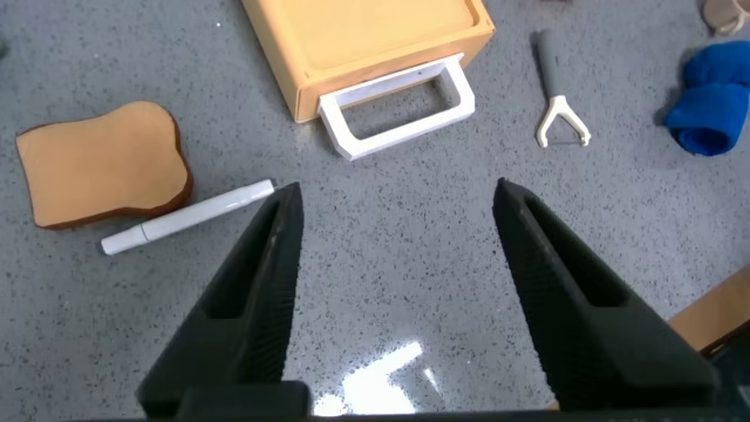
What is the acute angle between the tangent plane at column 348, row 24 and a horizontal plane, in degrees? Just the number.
2
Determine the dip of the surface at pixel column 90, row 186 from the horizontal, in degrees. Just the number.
2
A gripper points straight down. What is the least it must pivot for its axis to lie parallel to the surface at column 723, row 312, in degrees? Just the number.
90
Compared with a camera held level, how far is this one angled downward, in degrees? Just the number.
72
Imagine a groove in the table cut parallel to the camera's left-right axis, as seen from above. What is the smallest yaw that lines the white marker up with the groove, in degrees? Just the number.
25
